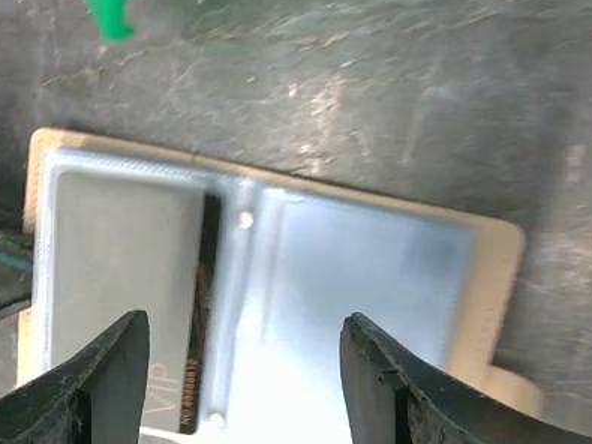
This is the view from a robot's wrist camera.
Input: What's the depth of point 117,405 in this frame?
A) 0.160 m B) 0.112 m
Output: B
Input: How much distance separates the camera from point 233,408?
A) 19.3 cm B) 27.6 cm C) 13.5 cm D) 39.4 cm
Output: A
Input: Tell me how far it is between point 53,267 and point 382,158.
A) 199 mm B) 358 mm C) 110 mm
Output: C
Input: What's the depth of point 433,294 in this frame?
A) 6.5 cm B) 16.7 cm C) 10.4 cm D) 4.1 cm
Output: B
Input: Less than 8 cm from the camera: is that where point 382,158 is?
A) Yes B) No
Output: B
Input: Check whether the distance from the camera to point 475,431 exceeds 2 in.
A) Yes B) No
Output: A
